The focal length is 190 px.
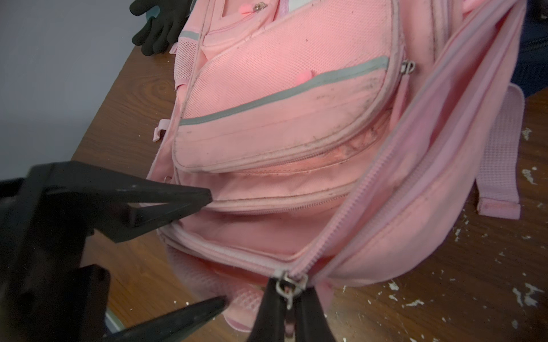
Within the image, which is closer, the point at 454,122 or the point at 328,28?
the point at 454,122

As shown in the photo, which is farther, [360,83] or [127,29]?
[127,29]

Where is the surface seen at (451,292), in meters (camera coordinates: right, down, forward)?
(0.161, 0.105, 0.175)

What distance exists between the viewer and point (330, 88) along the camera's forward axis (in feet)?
0.439

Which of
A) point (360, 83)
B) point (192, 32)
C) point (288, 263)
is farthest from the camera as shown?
point (192, 32)

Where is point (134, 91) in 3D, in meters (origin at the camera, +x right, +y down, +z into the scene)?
(-0.366, -0.188, 0.498)

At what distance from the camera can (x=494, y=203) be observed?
177 millimetres

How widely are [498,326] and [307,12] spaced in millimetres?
291

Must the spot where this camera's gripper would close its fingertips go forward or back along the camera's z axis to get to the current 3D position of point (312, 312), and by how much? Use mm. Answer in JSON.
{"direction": "back", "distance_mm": 29}

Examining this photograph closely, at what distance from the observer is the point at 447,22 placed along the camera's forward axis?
0.124 meters

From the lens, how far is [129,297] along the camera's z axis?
0.947 ft

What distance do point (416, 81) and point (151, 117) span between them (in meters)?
0.485

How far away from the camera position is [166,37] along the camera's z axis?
1.411 ft

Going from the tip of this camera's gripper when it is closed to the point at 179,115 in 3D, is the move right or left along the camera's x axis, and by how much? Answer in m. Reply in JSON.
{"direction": "left", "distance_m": 0.110}

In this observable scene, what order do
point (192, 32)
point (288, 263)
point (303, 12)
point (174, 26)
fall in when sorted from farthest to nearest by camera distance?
point (174, 26) → point (192, 32) → point (303, 12) → point (288, 263)

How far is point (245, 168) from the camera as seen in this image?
148 millimetres

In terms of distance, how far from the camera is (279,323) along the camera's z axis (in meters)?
0.063

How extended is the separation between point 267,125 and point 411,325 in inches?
8.36

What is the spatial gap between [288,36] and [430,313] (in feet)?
0.874

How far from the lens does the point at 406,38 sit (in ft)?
0.433

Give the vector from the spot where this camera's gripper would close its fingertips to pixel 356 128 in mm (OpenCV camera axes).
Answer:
(50, -74, 24)

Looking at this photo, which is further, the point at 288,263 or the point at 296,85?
the point at 296,85

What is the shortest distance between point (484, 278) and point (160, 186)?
27.5 centimetres

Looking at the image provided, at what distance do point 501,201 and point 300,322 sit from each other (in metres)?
0.228

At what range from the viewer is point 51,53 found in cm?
44.2

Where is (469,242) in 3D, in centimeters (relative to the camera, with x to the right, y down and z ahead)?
(18.5, 6.5, 18.3)

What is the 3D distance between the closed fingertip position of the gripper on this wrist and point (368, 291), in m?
0.154
